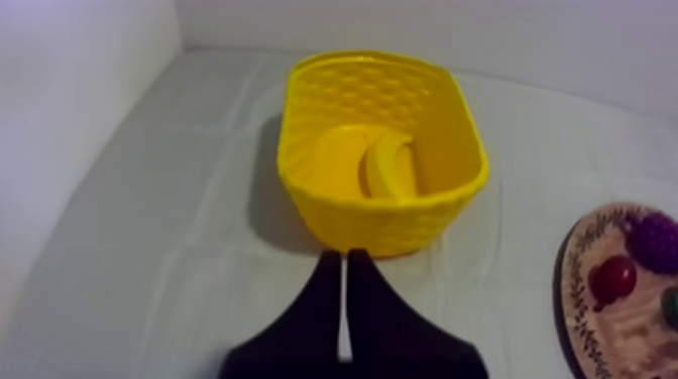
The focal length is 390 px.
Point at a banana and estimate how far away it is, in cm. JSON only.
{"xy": [391, 169], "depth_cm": 48.4}
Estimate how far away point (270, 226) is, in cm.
44.5
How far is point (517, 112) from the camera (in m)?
0.59
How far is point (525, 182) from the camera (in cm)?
48.9
